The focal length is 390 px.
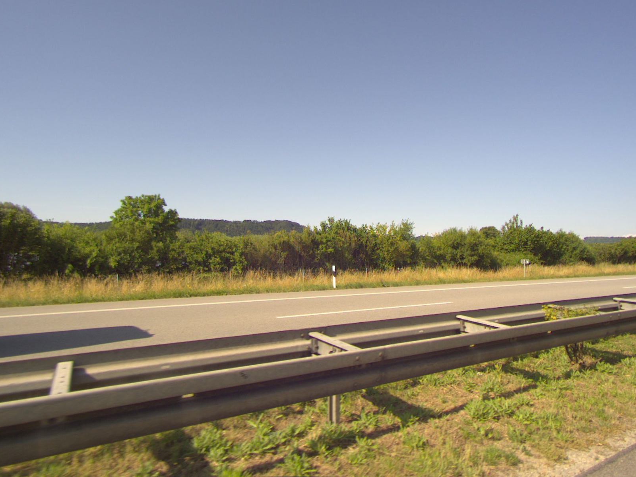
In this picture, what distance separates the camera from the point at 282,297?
492 inches

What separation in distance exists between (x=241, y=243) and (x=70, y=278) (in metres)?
20.3

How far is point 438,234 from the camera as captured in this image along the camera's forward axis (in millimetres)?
38796

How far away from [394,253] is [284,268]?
10.8 metres

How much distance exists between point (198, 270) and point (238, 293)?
11.8m

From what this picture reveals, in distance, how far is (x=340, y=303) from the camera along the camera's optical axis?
435 inches

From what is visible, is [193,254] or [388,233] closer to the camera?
[193,254]

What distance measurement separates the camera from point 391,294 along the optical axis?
13.4 meters

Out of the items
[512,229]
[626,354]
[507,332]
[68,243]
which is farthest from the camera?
[512,229]

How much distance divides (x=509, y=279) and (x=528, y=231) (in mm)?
24886

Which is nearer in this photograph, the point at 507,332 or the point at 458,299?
the point at 507,332

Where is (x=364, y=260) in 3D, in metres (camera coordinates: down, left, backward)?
(1.81, -3.86, -33.05)

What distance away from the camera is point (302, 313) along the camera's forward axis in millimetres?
8886

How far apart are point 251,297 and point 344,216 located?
21126 millimetres

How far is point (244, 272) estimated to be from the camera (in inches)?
960

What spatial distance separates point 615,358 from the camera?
5.22 m

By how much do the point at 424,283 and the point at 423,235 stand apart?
19.3 meters

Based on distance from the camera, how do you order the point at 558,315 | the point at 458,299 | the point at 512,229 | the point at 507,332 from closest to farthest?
the point at 507,332, the point at 558,315, the point at 458,299, the point at 512,229

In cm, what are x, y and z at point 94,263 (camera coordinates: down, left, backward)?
(38, 354, -601)

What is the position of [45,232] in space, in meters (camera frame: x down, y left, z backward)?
(-0.09, 3.98, -5.52)

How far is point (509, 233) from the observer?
44.2 m

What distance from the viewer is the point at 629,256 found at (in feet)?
190

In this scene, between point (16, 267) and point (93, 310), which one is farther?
point (93, 310)
